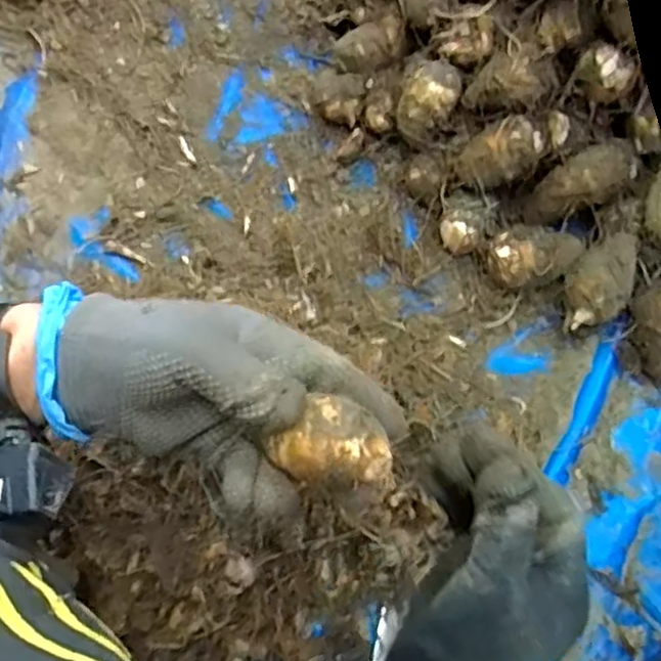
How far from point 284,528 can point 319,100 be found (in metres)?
0.334

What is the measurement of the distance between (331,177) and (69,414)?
30.7 centimetres

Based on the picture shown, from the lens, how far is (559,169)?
0.507 m

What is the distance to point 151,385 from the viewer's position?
0.960ft

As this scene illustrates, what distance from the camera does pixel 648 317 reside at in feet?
1.586

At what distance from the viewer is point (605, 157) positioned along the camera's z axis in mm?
491

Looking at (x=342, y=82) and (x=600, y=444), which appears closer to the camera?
(x=600, y=444)

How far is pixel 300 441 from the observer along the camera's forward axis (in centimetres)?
28.3

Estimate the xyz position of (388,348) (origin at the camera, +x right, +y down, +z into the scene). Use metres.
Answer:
(0.040, 0.012, 0.478)

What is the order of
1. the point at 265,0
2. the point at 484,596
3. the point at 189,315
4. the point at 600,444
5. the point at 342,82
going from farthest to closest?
the point at 265,0 → the point at 342,82 → the point at 600,444 → the point at 189,315 → the point at 484,596

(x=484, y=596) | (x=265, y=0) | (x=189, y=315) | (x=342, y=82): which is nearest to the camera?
(x=484, y=596)

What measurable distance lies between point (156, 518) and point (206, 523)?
3.0 centimetres

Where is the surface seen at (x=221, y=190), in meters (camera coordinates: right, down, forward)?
(-0.085, -0.108, 0.540)

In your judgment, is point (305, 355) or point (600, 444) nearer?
point (305, 355)

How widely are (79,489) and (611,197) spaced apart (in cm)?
41.6

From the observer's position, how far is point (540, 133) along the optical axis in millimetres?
488

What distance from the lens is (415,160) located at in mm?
522

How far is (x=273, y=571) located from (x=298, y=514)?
3.8 centimetres

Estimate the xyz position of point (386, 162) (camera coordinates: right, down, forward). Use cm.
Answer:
(4.5, -13.5, 55.9)

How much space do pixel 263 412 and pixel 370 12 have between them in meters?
0.389

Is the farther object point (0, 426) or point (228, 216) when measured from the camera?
point (228, 216)

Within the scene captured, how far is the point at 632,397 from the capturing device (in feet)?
1.631

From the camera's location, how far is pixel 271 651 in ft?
1.353
